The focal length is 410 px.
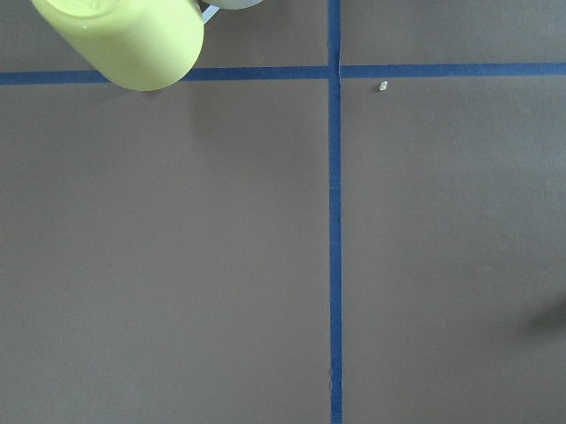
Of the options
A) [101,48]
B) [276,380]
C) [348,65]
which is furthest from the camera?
[276,380]

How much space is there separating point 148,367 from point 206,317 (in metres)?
0.067

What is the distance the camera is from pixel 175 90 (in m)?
0.331

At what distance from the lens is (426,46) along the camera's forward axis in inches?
12.91

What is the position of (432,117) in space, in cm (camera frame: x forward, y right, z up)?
(33.4, 12.0, 7.9)

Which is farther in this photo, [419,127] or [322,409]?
[322,409]

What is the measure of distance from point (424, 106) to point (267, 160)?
134 millimetres

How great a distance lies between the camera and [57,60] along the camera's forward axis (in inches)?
12.92

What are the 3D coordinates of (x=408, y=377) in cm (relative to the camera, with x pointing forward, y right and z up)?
(35.5, 10.8, -14.1)

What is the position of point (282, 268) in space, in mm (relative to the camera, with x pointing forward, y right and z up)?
(345, -1, -45)

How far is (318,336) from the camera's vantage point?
35.1 centimetres

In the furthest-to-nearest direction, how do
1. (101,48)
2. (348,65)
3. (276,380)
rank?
(276,380), (348,65), (101,48)

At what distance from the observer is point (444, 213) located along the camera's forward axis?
1.119 feet

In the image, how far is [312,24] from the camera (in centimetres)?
32.6

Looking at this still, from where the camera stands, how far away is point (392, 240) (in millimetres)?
343

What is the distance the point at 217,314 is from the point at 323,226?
11.6cm

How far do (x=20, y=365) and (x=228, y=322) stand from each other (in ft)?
0.603

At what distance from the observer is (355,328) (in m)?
0.351

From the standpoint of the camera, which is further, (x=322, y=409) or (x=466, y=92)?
(x=322, y=409)

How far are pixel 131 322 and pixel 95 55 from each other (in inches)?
9.00

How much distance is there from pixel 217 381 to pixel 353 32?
1.021 ft

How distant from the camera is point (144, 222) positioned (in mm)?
341

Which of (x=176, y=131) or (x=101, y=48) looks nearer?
(x=101, y=48)
